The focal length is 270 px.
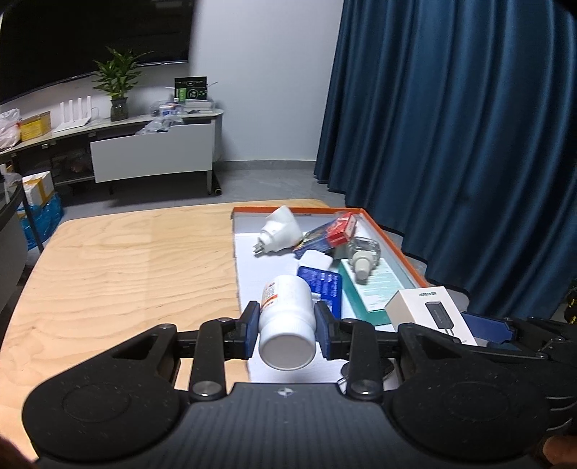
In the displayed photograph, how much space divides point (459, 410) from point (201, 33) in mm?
1748

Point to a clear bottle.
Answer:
[362, 256]

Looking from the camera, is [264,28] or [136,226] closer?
[136,226]

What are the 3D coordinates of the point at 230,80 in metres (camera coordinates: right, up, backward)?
(-0.344, 1.004, -1.373)

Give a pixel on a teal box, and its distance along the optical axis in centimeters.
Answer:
(375,289), 31.7 centimeters

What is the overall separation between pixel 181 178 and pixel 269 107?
71.3 centimetres

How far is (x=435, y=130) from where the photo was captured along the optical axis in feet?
3.081

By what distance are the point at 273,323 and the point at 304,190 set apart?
1.536 m

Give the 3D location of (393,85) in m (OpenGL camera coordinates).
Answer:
(0.519, 0.793, -1.071)

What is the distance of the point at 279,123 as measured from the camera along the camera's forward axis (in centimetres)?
164.9

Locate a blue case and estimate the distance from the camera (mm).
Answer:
[323, 285], 311 mm

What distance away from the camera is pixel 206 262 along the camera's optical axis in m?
0.373

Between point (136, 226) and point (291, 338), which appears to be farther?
point (136, 226)

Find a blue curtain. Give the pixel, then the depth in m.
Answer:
(469, 144), 0.780 m

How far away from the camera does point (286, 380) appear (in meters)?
0.240

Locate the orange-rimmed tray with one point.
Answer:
(258, 225)

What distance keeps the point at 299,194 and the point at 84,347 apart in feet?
4.708

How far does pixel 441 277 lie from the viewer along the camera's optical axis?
973mm

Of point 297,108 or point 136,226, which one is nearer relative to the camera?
point 136,226

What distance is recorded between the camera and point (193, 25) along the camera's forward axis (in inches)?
42.17

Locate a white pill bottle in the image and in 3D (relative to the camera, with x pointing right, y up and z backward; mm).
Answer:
(287, 321), at (0, -36, -128)

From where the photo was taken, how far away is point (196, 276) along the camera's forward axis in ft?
1.131

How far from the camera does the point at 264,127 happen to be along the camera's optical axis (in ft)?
5.363
